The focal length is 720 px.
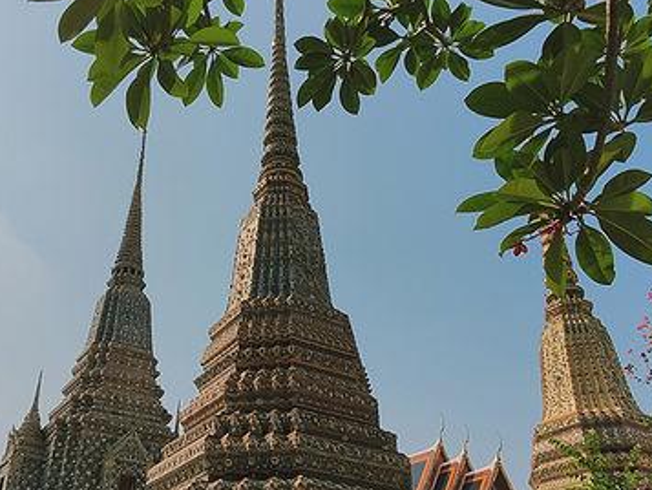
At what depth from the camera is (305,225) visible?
18334 millimetres

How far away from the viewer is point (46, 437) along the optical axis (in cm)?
2382

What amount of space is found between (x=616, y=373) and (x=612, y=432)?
1991mm

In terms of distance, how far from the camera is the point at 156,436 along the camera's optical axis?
2353 centimetres

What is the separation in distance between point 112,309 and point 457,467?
14.0 metres

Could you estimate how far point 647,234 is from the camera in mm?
1648

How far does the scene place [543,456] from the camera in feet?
61.0

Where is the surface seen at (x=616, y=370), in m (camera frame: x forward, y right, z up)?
(19.52, 7.50, -3.38)

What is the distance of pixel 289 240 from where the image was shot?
17.6m

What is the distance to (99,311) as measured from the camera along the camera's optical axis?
26.7m

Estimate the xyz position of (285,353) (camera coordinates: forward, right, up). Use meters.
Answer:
(14.99, -0.90, -2.33)

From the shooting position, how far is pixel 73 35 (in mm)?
1795

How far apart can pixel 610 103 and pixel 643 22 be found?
0.65 m

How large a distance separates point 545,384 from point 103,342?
590 inches

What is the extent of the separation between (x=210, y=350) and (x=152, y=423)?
888cm

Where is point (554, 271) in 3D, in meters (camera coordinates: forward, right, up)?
(1.84, 0.55, -0.07)

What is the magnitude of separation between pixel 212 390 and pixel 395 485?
14.1 ft

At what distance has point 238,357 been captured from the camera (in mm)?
15157
